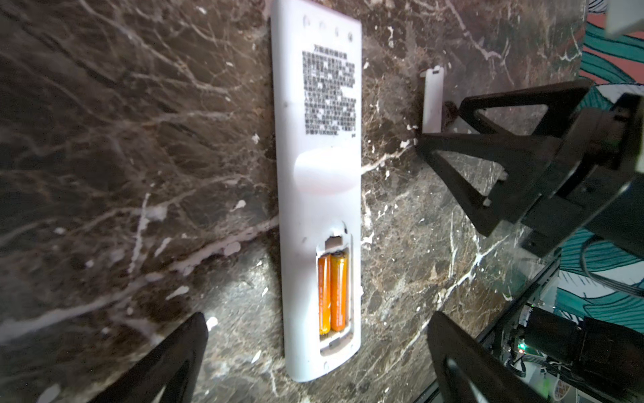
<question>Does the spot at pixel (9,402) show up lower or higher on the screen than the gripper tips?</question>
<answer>lower</answer>
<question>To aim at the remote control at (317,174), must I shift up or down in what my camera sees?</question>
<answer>up</answer>
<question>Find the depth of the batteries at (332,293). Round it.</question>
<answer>5 inches</answer>
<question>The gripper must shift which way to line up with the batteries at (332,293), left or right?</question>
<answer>right</answer>
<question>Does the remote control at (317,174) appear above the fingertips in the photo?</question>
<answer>yes</answer>
